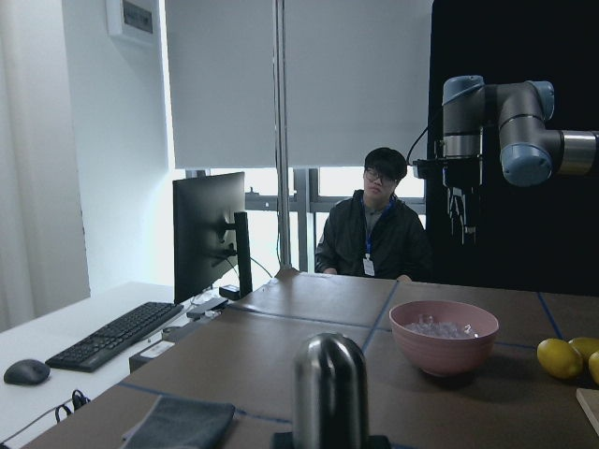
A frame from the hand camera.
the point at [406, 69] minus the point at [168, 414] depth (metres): 1.71
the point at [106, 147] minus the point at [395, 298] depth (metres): 1.20
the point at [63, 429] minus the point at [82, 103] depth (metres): -1.59
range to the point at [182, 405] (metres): 0.70
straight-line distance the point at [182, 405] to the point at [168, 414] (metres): 0.03
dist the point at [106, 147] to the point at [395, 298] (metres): 1.91
